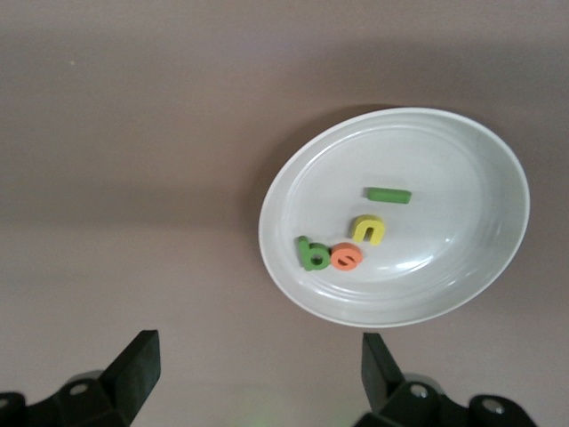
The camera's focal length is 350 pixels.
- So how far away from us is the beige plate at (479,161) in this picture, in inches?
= 9.4
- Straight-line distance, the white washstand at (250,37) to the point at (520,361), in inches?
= No white washstand visible.
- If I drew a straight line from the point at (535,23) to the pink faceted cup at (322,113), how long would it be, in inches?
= Not in view.
